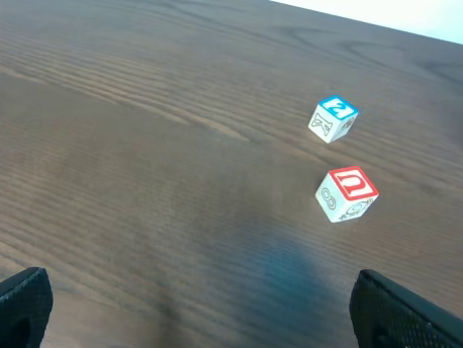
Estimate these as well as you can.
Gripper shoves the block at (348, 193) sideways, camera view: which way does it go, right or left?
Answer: right
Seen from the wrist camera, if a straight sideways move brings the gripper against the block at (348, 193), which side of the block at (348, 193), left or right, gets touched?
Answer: left
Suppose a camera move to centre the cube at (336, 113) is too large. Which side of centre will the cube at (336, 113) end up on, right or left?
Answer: left
